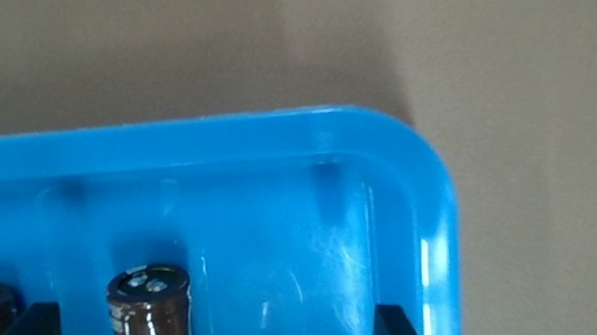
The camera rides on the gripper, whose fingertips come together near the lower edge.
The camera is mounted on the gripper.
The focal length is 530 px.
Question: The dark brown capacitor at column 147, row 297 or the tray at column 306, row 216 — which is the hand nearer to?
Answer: the dark brown capacitor

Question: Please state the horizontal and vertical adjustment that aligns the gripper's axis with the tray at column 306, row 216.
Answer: right 1.2 inches, up 1.1 inches

